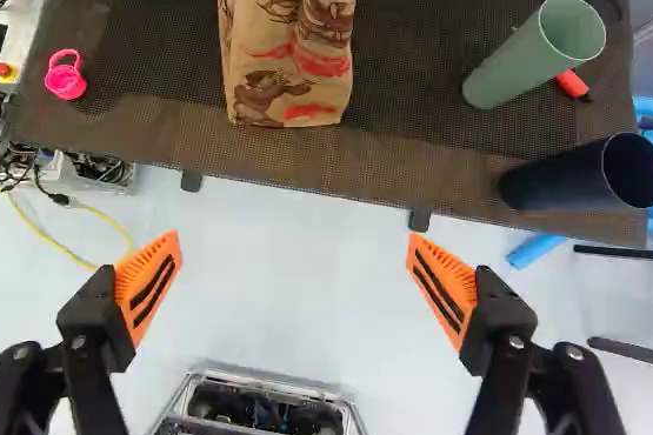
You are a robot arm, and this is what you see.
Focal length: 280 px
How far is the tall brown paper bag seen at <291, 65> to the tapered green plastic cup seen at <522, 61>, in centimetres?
32.1 cm.

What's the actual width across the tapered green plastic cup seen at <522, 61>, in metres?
0.082 m.

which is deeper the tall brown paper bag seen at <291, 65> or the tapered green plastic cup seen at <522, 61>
The tapered green plastic cup.

